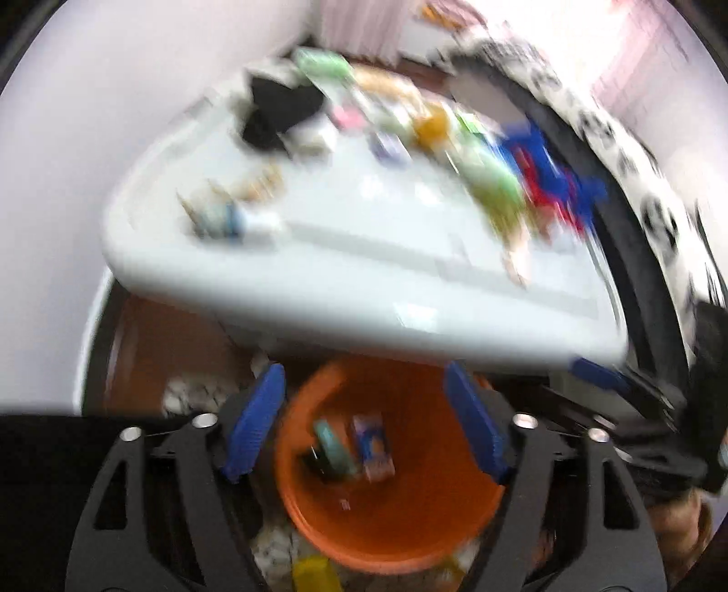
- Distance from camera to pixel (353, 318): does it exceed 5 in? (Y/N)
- Y
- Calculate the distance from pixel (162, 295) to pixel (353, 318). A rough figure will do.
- about 6 in
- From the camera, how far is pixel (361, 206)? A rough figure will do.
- about 9 in
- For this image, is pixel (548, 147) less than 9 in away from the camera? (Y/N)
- N
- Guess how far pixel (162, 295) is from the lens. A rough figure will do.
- about 6 in
